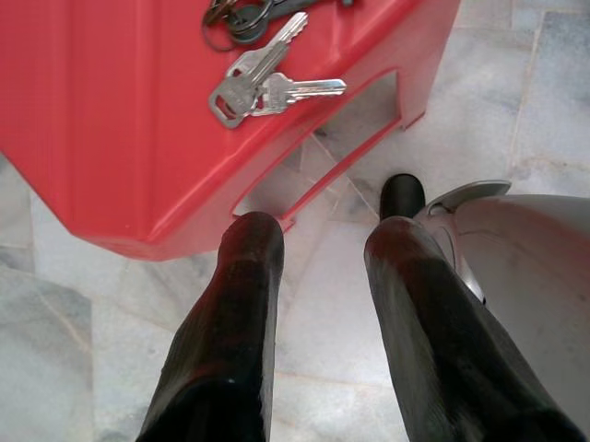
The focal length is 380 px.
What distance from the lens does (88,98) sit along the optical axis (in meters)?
0.198

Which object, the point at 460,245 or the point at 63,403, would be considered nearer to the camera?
the point at 460,245

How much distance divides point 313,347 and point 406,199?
0.310 m

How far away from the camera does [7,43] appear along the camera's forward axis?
0.201m

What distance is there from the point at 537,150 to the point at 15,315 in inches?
40.99

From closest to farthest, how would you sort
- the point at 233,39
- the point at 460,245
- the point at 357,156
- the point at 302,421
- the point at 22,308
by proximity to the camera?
the point at 233,39 < the point at 460,245 < the point at 357,156 < the point at 302,421 < the point at 22,308

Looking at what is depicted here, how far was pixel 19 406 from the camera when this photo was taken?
832mm

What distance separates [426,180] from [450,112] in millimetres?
112

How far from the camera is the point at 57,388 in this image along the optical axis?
80.2 cm

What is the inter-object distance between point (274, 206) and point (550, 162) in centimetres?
44.5

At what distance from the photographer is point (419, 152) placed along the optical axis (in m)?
0.601

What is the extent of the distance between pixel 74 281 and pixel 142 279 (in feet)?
0.506

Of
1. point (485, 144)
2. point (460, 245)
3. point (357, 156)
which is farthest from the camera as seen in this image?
point (485, 144)

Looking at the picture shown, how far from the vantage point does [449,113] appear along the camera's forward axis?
1.928 feet

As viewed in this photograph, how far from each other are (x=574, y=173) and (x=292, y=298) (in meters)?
0.494

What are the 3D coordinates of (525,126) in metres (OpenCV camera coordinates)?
(0.347, -0.151, 0.576)

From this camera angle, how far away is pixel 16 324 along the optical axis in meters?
0.792

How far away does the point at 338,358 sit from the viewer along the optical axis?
0.671 meters

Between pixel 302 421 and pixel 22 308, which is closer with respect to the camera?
pixel 302 421

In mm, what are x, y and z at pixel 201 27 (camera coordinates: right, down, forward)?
(-48, -95, 180)

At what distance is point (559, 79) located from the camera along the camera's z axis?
1.836ft

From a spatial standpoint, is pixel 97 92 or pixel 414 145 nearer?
pixel 97 92

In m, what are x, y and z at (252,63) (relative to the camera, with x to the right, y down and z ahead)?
(-0.023, -0.076, 0.176)
